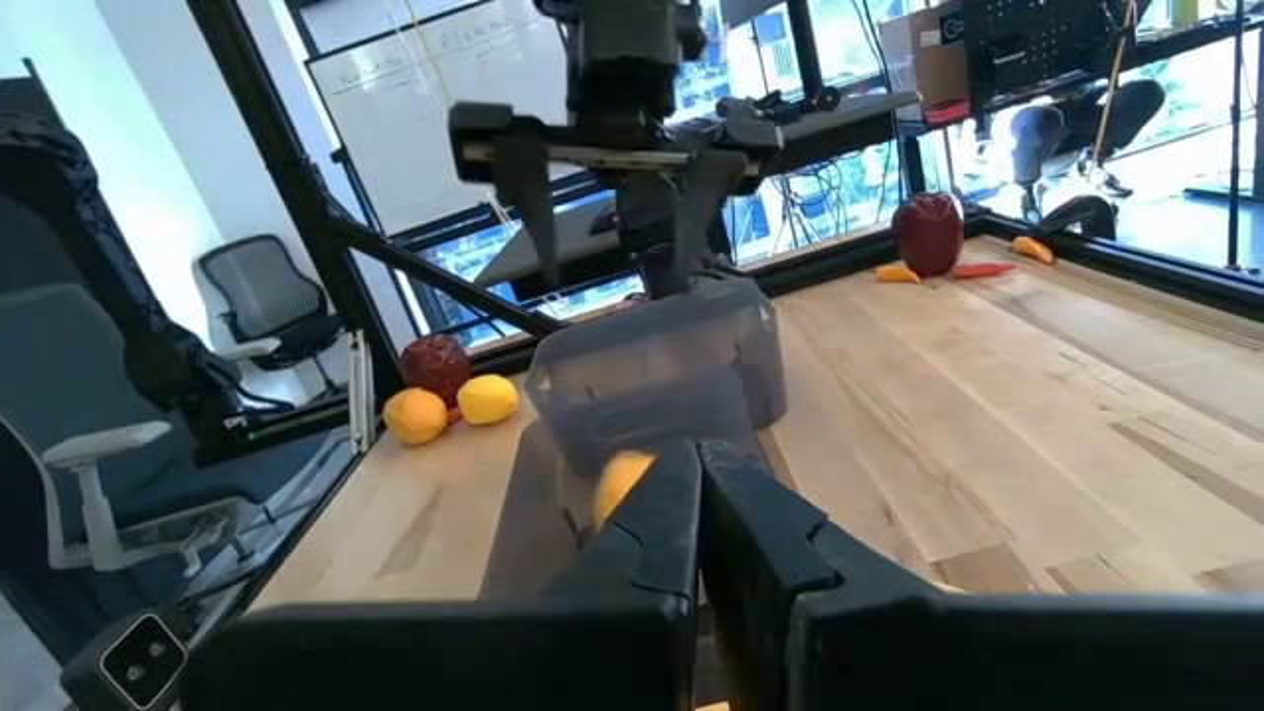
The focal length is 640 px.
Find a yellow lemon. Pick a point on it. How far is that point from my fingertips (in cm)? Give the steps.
Where the fingertips would meet: at (707, 467), depth ≈ 10.9 cm
Yellow lemon: at (484, 395), depth ≈ 63.6 cm
Forward = object depth - fingertip depth = 63.6 - 10.9 = 52.7 cm
Right of the fingertips ≈ -16.9 cm
Down from the fingertips ≈ 1.9 cm
Total distance = √(forward² + right² + down²) = √(52.7² + (-16.9)² + 1.9²) = 55.4 cm
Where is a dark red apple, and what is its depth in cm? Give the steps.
Pixel: (929, 228)
Edges: (928, 194), (928, 275)
Apparent size = 275 - 194 = 81 px
Actual size ≈ 8.2 cm
Depth = focal length × actual size / apparent size = 640 × 8.2 / 81 = 64.8 cm
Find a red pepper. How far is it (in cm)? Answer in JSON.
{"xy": [994, 267], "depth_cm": 61.8}
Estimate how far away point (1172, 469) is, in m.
0.322
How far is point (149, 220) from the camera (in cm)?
288.5
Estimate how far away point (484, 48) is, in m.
2.986
